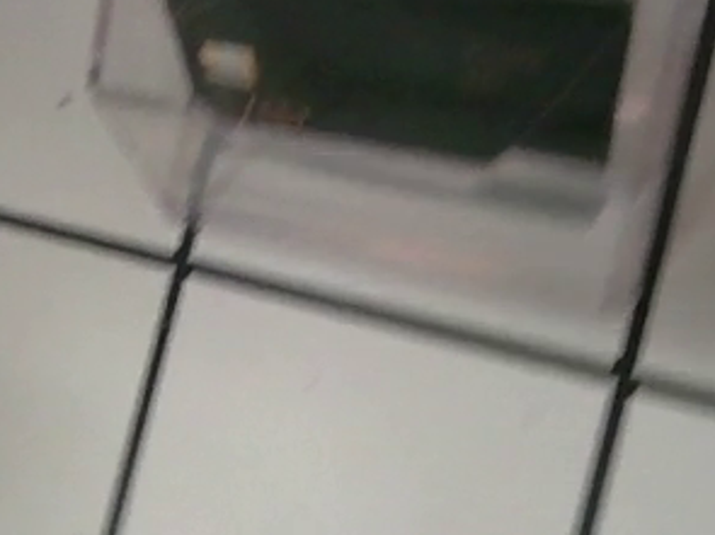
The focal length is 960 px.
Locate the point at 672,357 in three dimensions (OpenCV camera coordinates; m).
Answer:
(0.061, 0.018, 0.191)

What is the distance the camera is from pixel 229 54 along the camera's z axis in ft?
0.59

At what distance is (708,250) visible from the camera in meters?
0.19

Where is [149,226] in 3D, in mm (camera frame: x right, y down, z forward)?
(-49, -10, 222)

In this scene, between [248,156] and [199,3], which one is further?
[248,156]

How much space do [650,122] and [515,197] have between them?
0.104 feet

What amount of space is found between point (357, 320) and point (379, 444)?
27mm

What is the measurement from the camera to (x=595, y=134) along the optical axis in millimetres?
166

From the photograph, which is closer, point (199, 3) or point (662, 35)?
point (199, 3)

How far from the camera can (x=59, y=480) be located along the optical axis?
0.22m

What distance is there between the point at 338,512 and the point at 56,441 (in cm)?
7.0

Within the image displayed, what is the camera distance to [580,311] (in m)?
0.20

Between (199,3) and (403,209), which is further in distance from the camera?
(403,209)

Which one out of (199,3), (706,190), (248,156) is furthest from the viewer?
(248,156)

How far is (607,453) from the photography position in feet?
0.63

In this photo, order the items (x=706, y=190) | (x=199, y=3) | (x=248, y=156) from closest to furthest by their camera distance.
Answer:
(x=199, y=3)
(x=706, y=190)
(x=248, y=156)

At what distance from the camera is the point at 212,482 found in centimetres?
21.1

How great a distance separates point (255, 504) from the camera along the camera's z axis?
0.21 metres

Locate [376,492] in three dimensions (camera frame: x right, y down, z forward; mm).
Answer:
(4, 48, 202)

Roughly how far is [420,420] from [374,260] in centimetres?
3.5

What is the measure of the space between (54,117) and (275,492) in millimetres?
106

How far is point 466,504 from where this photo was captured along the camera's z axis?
0.20 m

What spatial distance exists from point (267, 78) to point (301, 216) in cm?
3.9
